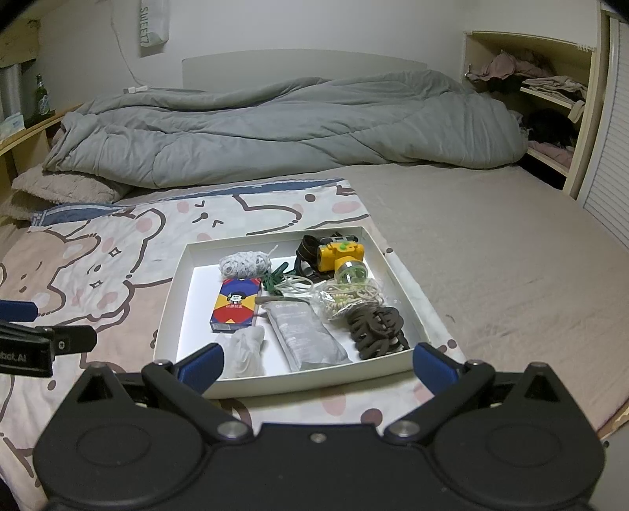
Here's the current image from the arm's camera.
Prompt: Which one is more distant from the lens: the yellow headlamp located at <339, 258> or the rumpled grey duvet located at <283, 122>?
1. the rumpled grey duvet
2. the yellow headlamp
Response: 1

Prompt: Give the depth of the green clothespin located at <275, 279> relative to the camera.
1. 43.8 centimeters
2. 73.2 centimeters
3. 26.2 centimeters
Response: 1

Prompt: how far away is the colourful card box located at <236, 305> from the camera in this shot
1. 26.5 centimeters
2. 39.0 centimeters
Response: 2

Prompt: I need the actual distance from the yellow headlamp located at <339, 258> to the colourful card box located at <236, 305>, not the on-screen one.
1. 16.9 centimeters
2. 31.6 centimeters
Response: 1

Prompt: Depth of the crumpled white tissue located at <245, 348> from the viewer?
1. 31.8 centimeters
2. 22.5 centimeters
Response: 1

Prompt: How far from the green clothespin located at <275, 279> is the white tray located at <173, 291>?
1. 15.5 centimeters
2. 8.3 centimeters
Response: 1

